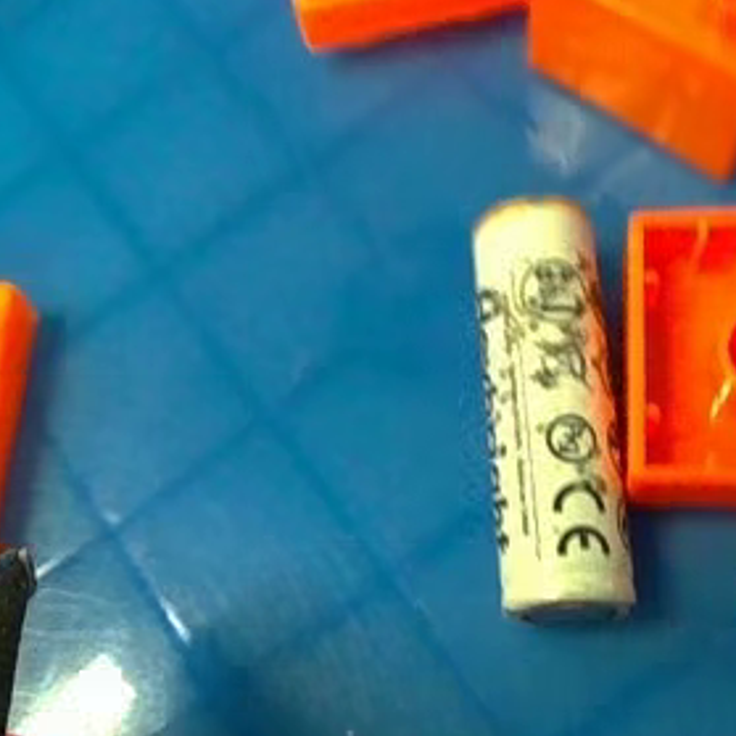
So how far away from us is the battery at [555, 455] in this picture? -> 118 millimeters.
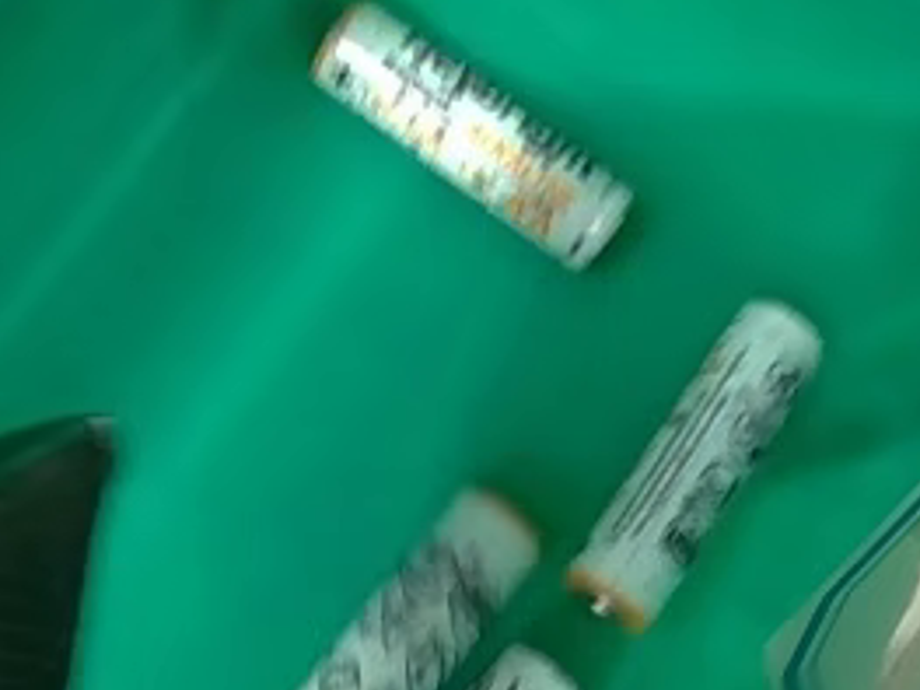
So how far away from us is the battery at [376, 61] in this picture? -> 211 millimeters.
